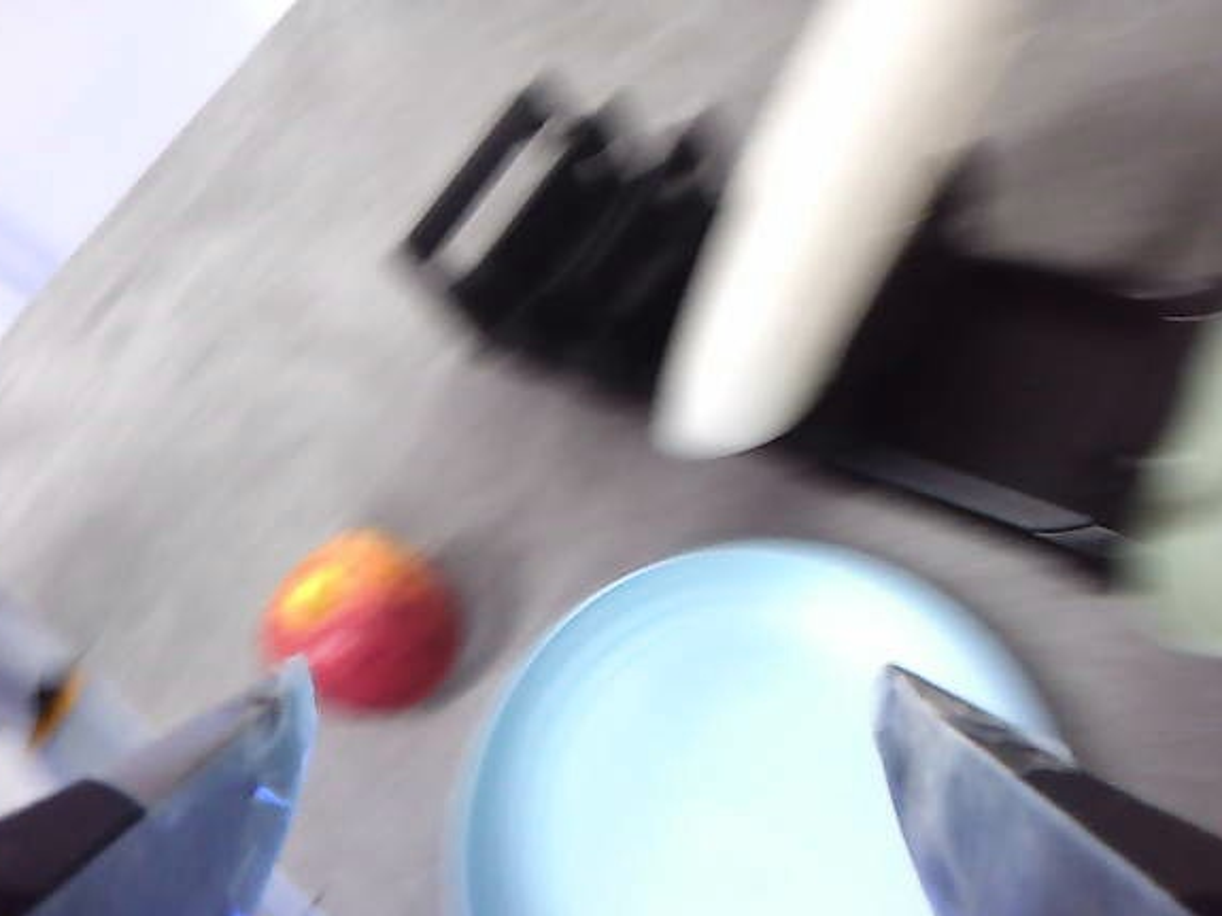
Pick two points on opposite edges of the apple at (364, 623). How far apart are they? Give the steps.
Physical span ≈ 7.6 cm
Edges: (293, 569), (440, 681)
Span in the image = sqrt((440 - 293)^2 + (681 - 569)^2) = 185 px
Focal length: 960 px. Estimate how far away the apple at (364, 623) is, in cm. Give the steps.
Depth = focal length * physical span / span in the image = 960 * 7.6 / 185 = 39.4 cm
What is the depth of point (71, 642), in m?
0.523
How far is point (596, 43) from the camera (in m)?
0.598
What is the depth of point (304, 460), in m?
0.517
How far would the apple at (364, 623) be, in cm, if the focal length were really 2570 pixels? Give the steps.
Depth = focal length * physical span / span in the image = 2570 * 7.6 / 185 = 105.6 cm
